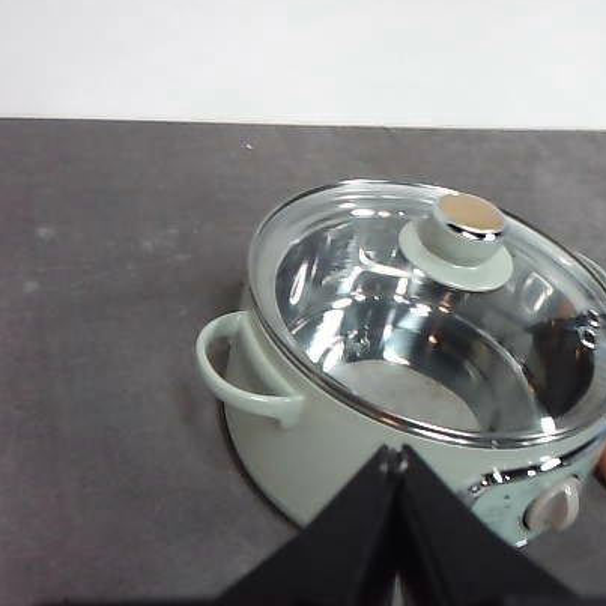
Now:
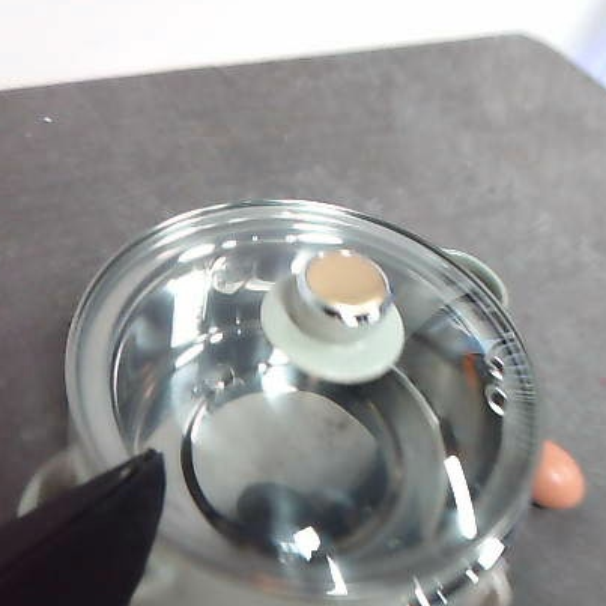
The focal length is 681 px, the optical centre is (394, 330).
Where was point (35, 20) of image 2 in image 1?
[254, 70]
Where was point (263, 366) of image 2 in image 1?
[389, 328]
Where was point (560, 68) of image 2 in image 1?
out of view
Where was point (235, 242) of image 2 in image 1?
[387, 213]
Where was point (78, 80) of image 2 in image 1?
[277, 123]
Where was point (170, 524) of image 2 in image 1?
[306, 364]
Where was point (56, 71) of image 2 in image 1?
[262, 114]
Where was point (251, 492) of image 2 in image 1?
hidden
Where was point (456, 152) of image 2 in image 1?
[587, 214]
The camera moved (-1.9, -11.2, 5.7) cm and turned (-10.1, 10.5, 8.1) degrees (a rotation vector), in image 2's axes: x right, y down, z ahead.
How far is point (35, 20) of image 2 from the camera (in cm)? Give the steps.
Match in image 1: (254, 70)
Lens distortion: small
With the camera's turn undone = (254, 70) rotated by (10.1, -10.5, -8.1) degrees = (46, -66)
Shift in y = -66 − 20 = -86 px
Pixels from centre = -66 − 330 = -396 px
Depth = (focal length × move down − pixels from centre × move ahead) / shift = (681 × (-11.2) − (-396) × 5.7) / (-86) = (-7627.2 − (-2257.2)) / (-86) = -5370 / (-86) = 62.4 cm
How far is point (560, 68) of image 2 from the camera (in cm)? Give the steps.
Match in image 1: out of view, so can't triangulate
Depth ≈ 104.1 cm
